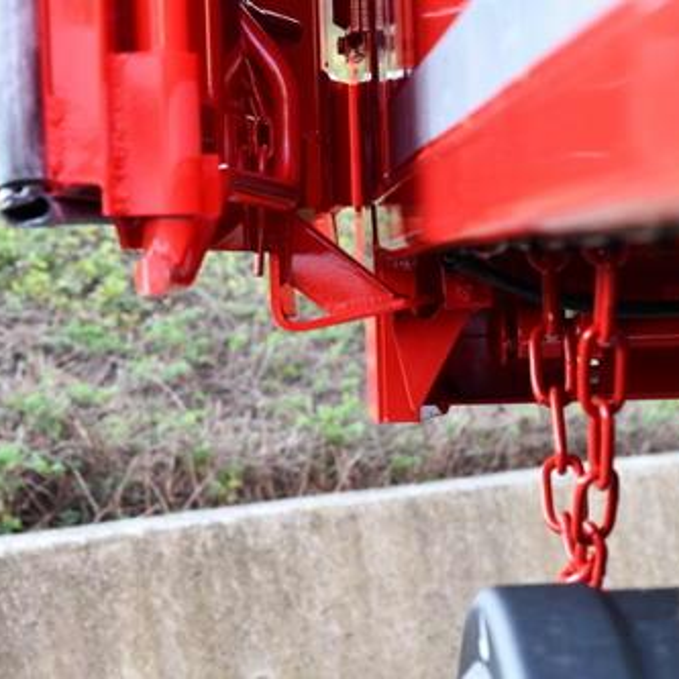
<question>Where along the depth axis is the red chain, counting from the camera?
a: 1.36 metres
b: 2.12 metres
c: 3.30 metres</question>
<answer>b: 2.12 metres</answer>
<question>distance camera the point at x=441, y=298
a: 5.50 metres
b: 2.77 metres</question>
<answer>b: 2.77 metres</answer>
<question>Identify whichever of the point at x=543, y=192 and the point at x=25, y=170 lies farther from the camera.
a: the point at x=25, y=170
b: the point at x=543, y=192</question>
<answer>a: the point at x=25, y=170</answer>
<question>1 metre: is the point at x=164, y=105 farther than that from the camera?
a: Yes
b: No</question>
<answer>a: Yes</answer>
